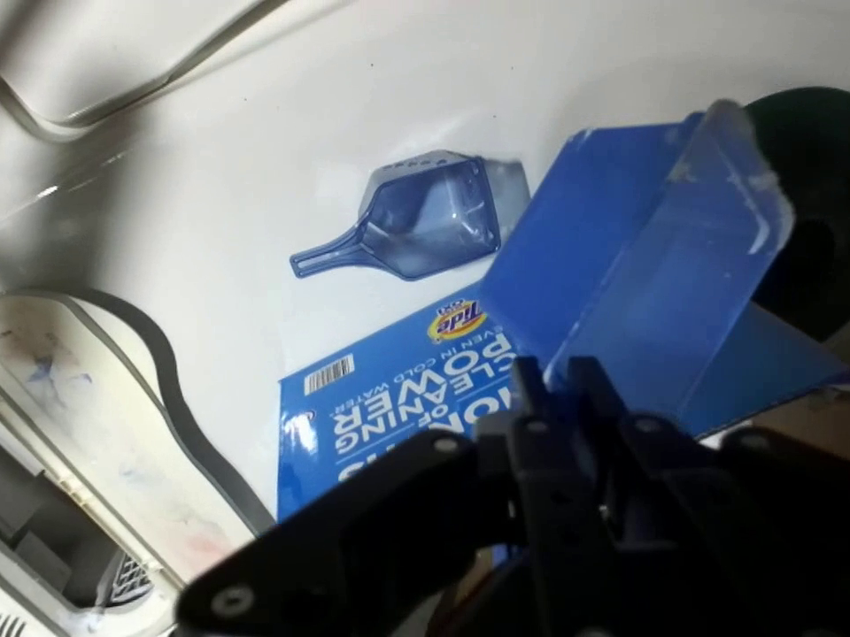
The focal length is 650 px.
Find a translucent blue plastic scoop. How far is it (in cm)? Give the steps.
Position in the image: (423, 231)
Opposite edges: (374, 171), (408, 279)
Size in pixels = √((408 − 374)² + (279 − 171)²) = 113 px
True size ≈ 7.6 cm
Distance = focal length × true size / size in pixels = 650 × 7.6 / 113 = 43.7 cm
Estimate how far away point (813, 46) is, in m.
0.47
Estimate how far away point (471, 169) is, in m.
0.41
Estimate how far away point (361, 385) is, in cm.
43.3
